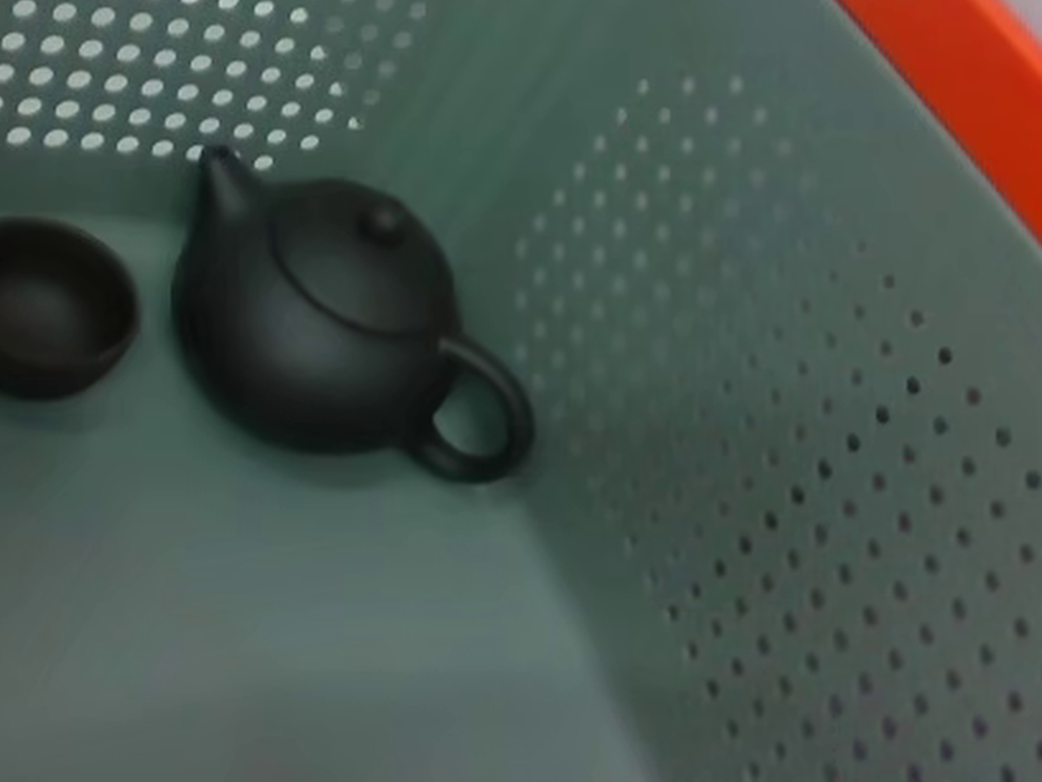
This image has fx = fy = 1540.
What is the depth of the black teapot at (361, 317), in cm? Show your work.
True size ≈ 6.9 cm
Edge pixels: (332, 453), (387, 197)
Size in the image = √((387 - 332)² + (453 - 197)²) = 262 px
Distance = focal length × true size / size in the image = 1540 × 6.9 / 262 = 40.6 cm
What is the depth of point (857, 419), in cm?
33.6
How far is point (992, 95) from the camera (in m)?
0.310
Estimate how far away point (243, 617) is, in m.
0.367
